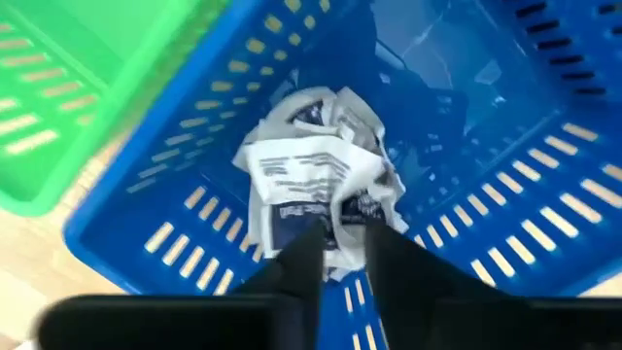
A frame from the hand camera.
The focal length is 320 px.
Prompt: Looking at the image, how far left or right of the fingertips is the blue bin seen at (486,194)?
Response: 5.7 centimeters right.

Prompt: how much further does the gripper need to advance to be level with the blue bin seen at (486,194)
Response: About 1.6 centimeters.

